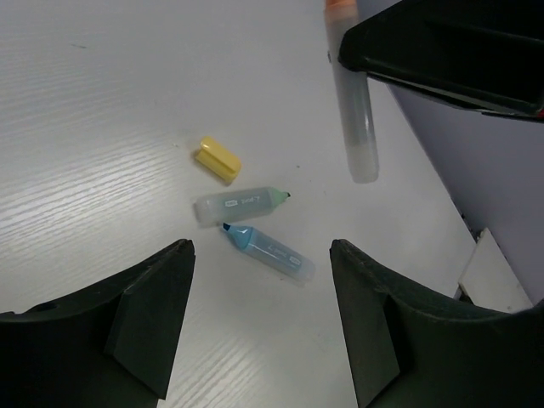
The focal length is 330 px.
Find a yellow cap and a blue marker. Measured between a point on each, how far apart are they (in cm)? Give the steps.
Yellow cap: pixel (218, 159), depth ≈ 29.3 cm
Blue marker: pixel (268, 250), depth ≈ 29.9 cm
Gap in the image plane ≈ 9.2 cm
Depth gap = 29.9 − 29.3 = 0.6 cm
Distance = √(gap in the image plane² + depth gap²) = √(9.2² + 0.6²) = 9.2 cm
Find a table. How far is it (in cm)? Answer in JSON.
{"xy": [85, 102], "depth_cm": 25.5}
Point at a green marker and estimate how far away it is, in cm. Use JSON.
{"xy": [238, 205], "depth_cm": 29.5}
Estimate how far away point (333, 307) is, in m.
0.341
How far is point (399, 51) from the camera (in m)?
0.134
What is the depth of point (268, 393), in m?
0.269
